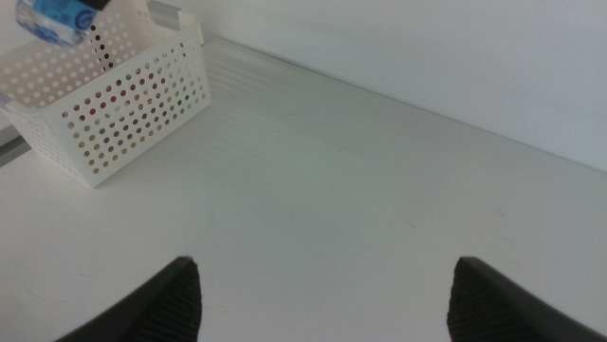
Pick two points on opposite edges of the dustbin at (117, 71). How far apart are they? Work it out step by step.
Real span ≈ 28.4 cm
Edge pixels: (24, 138), (194, 18)
Span in the image = √((194 − 24)² + (138 − 18)²) = 208 px
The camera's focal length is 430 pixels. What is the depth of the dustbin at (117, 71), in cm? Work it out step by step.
Distance from the camera = focal length × real span ÷ span in the image = 430 × 28.4 ÷ 208 = 58.7 cm
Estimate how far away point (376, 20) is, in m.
0.63
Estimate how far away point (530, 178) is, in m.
0.55
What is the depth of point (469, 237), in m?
0.49
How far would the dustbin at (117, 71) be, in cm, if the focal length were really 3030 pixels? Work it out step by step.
Distance from the camera = focal length × real span ÷ span in the image = 3030 × 28.4 ÷ 208 = 413.7 cm
